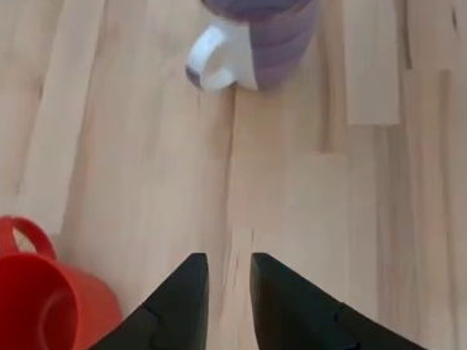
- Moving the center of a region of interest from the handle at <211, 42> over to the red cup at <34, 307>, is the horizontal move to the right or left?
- left
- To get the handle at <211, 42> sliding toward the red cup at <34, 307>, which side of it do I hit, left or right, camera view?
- right
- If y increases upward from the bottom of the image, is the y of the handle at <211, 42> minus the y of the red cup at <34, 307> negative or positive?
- positive
